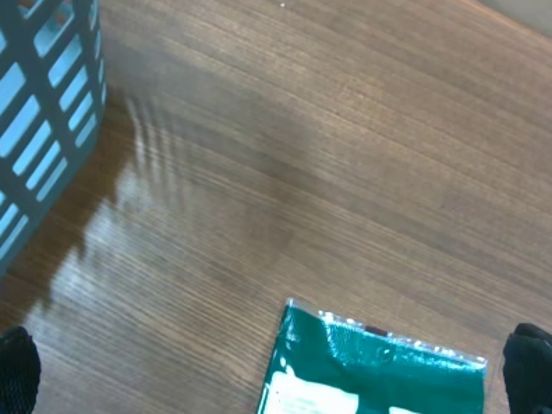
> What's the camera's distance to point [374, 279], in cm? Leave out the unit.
31.1
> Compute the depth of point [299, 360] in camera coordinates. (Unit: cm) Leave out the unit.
28.0
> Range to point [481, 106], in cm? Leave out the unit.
37.1
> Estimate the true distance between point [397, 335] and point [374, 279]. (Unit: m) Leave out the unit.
0.039
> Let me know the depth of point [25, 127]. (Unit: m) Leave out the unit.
0.189
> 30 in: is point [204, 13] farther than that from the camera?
No
